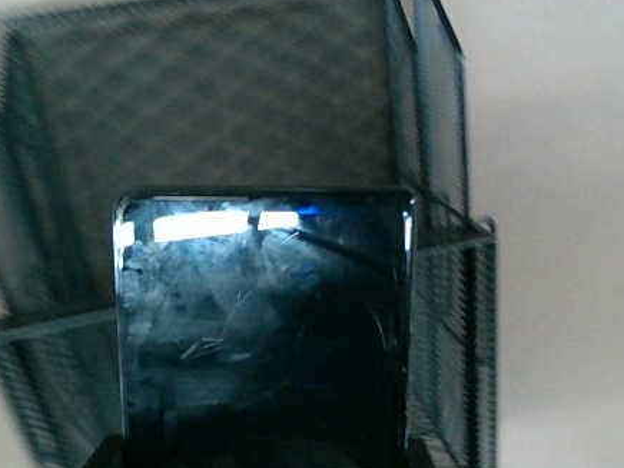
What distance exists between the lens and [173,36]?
1.176 ft

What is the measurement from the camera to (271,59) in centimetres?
37.3

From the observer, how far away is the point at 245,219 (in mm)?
130

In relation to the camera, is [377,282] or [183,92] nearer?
[377,282]

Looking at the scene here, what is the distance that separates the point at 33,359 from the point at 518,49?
373 millimetres

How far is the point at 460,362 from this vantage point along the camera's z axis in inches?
13.04

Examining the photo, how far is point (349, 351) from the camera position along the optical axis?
135mm

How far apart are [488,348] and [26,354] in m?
0.243

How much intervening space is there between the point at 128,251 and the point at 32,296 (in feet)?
0.657

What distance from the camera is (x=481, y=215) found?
440mm

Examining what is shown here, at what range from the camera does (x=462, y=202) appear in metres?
0.297

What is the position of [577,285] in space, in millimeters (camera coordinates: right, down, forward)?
(228, 45, 475)

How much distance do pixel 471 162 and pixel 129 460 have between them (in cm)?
35.0

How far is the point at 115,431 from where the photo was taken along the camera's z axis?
1.267 feet

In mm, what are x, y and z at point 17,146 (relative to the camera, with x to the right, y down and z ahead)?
(-173, -51, 324)

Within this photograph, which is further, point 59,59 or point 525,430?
point 525,430

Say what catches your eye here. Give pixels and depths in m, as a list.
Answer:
- long black phone (265,384): 0.136 m

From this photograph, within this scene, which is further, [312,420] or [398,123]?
[398,123]
